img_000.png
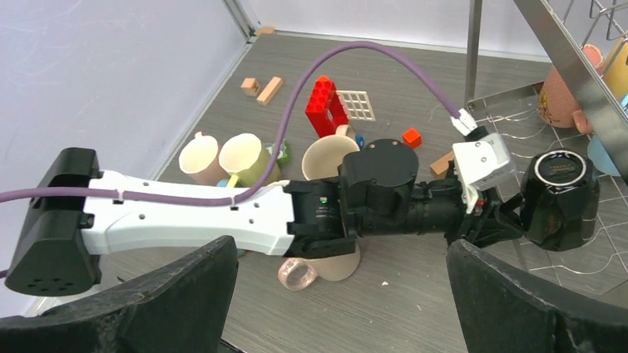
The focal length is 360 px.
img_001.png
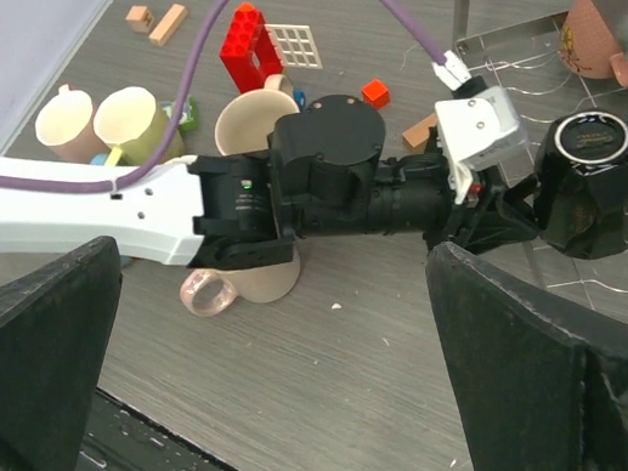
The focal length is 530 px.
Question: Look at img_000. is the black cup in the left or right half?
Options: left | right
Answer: right

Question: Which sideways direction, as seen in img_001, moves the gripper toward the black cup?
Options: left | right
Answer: right

